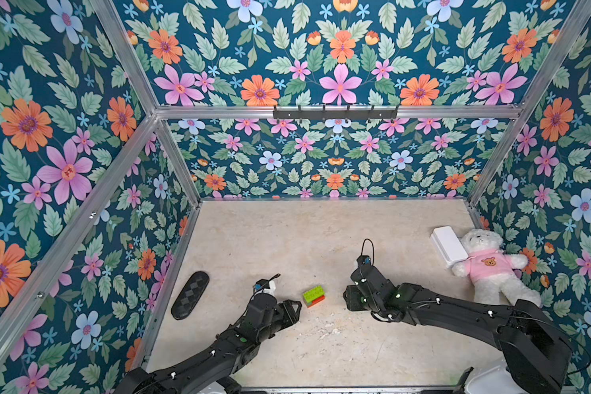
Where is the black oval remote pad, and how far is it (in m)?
(198, 282), 0.951 m
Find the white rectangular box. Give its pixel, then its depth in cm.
(447, 243), 103.4 cm
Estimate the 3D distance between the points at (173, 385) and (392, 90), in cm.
93.2
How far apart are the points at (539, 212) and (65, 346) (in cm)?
132.0
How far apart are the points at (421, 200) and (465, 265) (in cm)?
37.5
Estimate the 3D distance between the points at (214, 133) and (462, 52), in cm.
81.4
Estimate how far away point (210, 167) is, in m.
1.136
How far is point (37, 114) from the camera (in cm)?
58.4
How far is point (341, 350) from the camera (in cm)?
84.7
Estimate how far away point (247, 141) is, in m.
1.054
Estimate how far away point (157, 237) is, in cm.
101.2
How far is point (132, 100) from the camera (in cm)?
87.1
